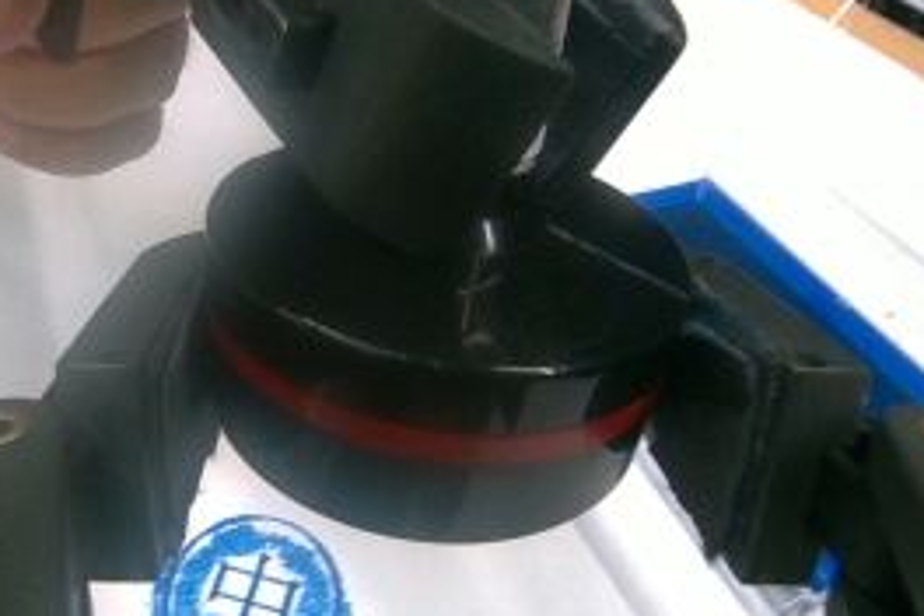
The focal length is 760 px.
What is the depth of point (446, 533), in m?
0.080
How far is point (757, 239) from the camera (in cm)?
25.7
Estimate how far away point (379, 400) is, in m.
0.072
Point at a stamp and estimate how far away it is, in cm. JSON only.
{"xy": [253, 614], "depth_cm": 16.7}
